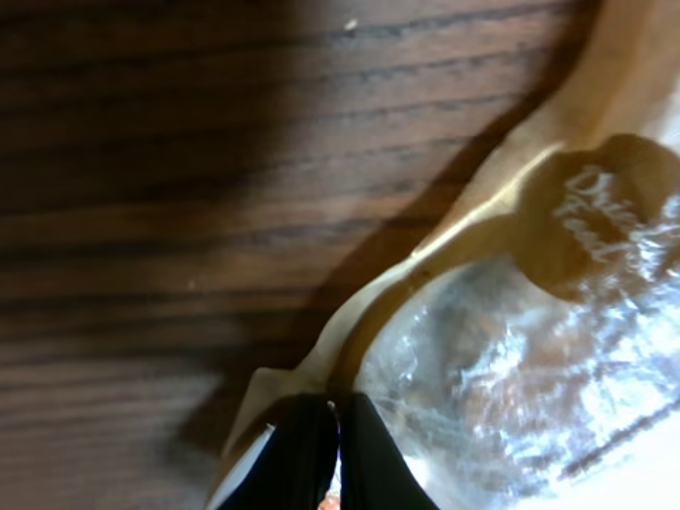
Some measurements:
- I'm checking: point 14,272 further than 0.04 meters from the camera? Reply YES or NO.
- YES
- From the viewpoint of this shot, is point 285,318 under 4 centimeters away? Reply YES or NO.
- NO
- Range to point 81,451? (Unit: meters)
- 0.091 meters
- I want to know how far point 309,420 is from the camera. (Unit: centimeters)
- 7.9 centimeters
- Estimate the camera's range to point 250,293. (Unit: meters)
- 0.081 meters
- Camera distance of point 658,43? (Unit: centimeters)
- 7.5 centimeters
